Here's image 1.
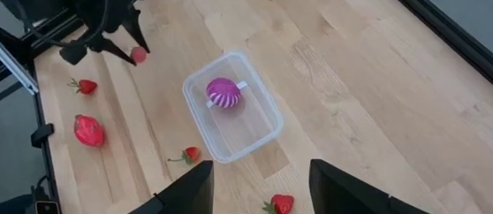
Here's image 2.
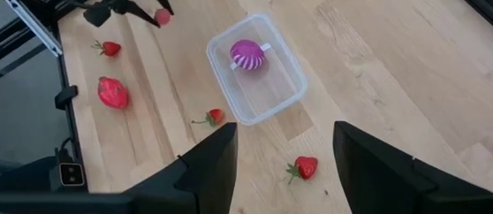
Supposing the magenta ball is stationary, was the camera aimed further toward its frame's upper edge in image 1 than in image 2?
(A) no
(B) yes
B

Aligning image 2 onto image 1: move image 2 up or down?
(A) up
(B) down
B

